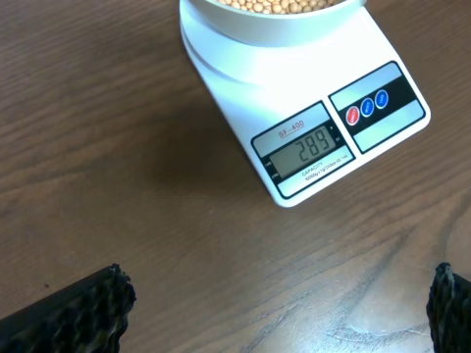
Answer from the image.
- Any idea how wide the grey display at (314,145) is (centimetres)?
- 2.0 centimeters
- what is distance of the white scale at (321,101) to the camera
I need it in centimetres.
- 25.7 centimeters
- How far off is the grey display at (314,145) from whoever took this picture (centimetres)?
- 25.4 centimeters
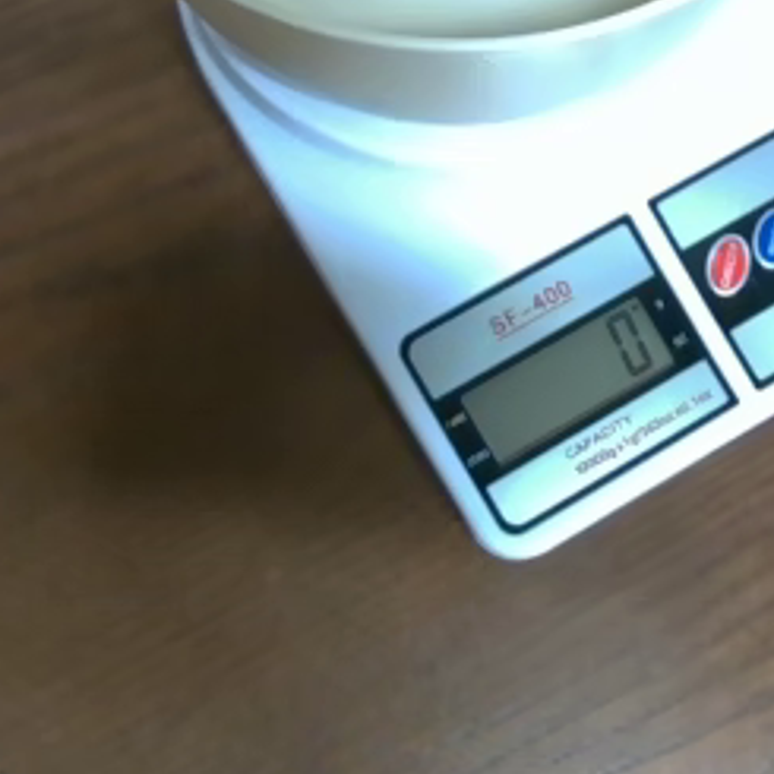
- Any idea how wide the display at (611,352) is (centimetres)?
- 1.9 centimeters
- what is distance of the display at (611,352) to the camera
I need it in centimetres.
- 25.4 centimeters
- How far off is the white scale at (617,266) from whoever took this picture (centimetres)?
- 25.6 centimeters
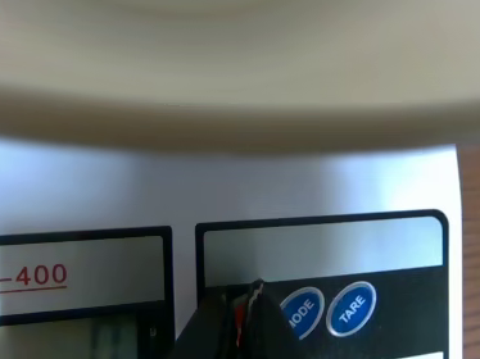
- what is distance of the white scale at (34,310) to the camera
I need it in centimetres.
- 8.9 centimeters
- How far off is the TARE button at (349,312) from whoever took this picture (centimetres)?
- 10.6 centimeters
